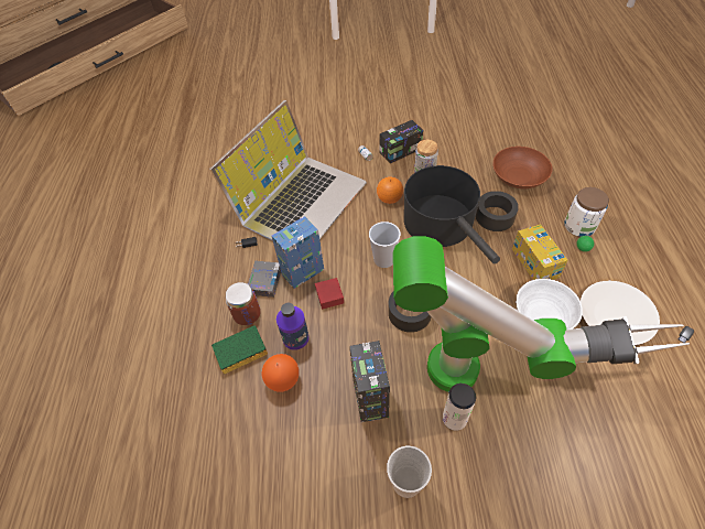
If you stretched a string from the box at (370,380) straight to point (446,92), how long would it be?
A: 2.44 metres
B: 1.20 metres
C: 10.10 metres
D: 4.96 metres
B
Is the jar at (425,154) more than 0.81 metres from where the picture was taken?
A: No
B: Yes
B
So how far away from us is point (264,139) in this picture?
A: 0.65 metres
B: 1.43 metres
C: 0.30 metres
B
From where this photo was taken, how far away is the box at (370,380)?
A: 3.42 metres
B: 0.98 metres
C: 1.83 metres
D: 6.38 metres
B
